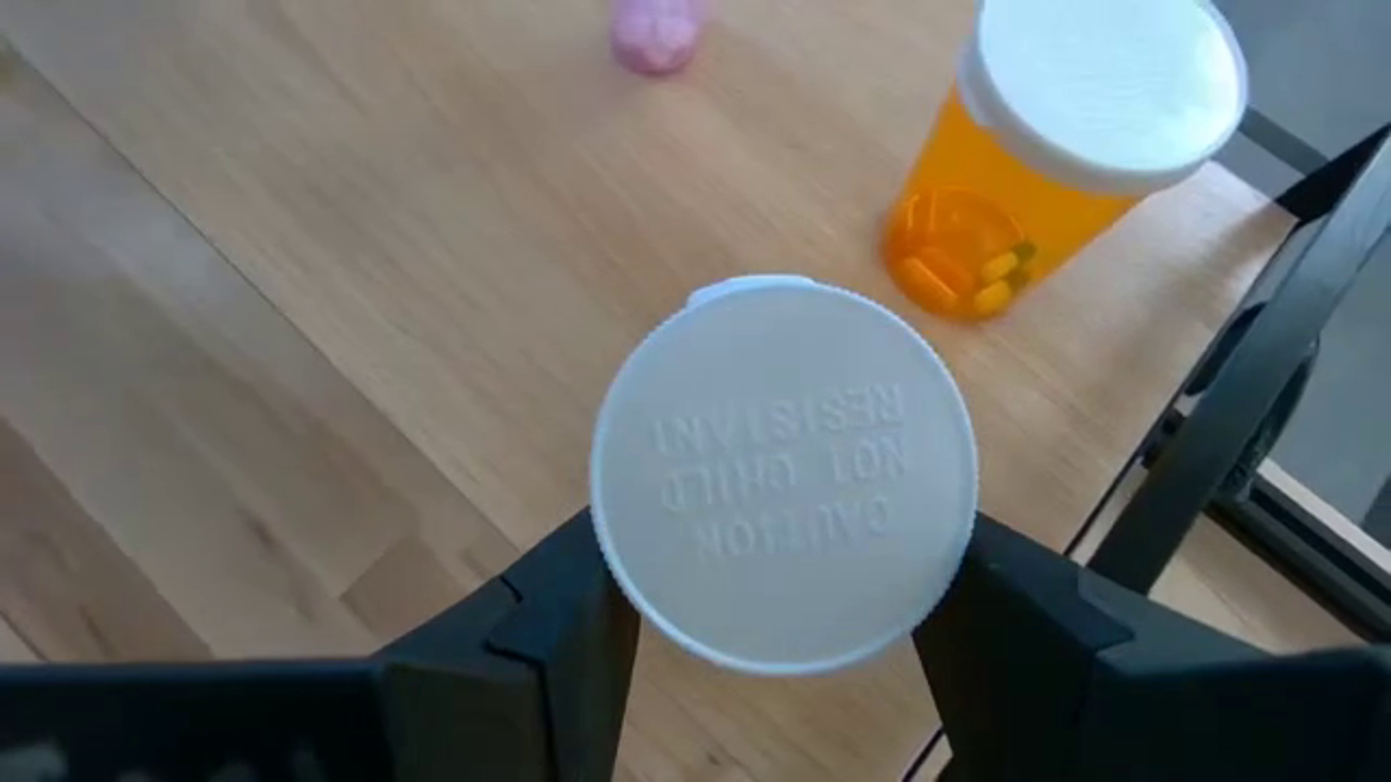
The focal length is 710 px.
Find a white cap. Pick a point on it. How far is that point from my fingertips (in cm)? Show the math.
Where the fingertips would meet: at (773, 513), depth ≈ 10.9 cm
White cap: at (785, 468), depth ≈ 7.9 cm
Ahead = object depth − fingertip depth = 7.9 − 10.9 = -3.0 cm
Right of the fingertips ≈ -0.2 cm
Down from the fingertips ≈ -1.0 cm
Total distance = √(ahead² + right² + down²) = √((-3.0)² + (-0.2)² + (-1.0)²) = 3.2 cm
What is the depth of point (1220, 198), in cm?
18.3
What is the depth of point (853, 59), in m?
0.193
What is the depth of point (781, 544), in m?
0.078
